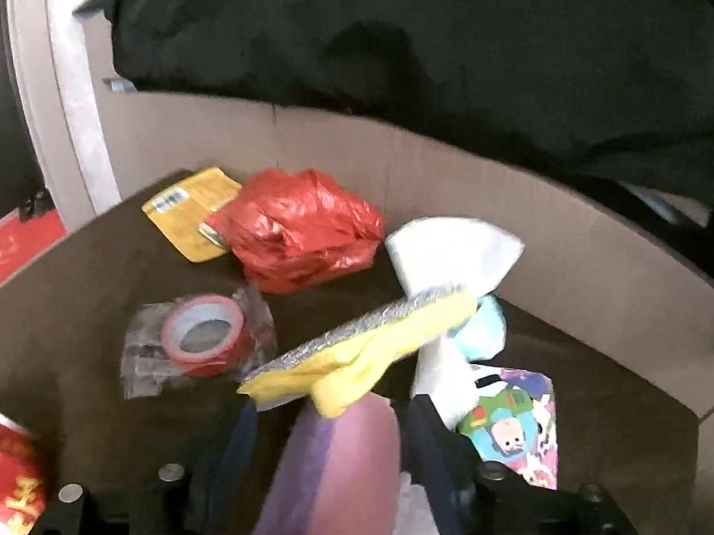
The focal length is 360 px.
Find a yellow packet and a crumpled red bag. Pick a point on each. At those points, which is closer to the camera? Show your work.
Yellow packet: pixel (189, 207), depth ≈ 31.8 cm
Crumpled red bag: pixel (305, 230), depth ≈ 20.4 cm
Depths: 20.4 < 31.8
Closer: crumpled red bag
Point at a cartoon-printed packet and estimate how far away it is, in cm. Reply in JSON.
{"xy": [514, 434], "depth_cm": 14.1}
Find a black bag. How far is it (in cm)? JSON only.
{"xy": [450, 33], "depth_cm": 14.1}
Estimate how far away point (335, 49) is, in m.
0.184
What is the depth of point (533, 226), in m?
0.197
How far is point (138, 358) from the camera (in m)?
0.200
